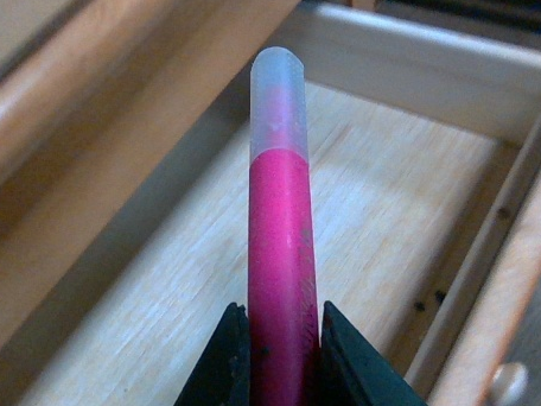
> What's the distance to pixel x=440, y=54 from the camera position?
0.310 m
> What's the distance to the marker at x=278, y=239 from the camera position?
0.105 m
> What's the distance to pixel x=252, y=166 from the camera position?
0.123 m
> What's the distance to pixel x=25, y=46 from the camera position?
0.149 m
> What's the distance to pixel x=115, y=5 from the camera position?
0.158 m
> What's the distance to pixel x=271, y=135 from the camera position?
0.125 m
